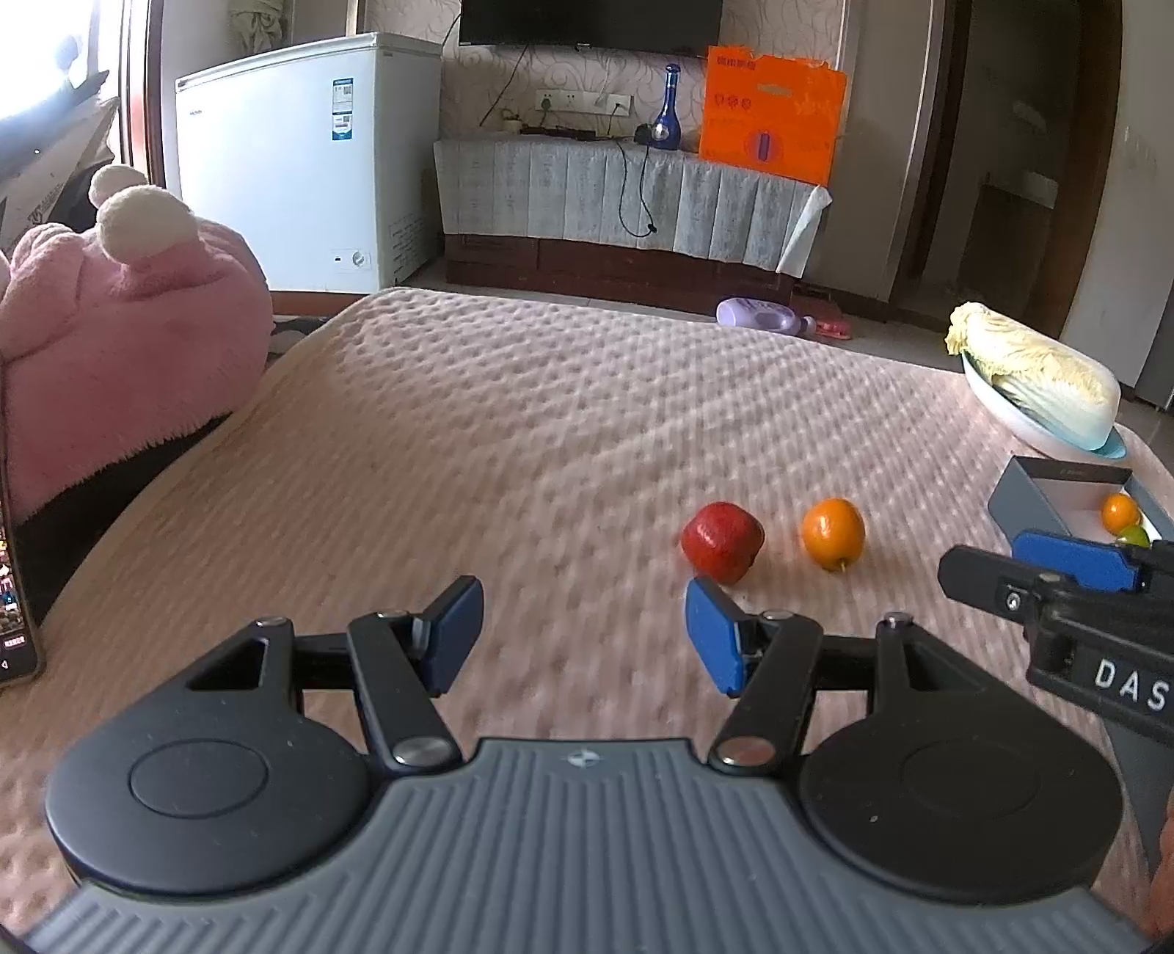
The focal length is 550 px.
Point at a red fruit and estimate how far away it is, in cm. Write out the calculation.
Location: (723, 541)
Opposite edges: (690, 521), (753, 562)
Apparent size = √((753 − 690)² + (562 − 521)²) = 75 px
Physical size ≈ 3.3 cm
Depth = focal length × physical size ÷ apparent size = 550 × 3.3 ÷ 75 = 24.2 cm
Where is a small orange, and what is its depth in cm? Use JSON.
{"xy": [833, 525], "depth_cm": 23.7}
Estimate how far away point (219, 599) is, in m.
0.194
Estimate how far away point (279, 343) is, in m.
0.386
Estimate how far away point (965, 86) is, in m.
2.115
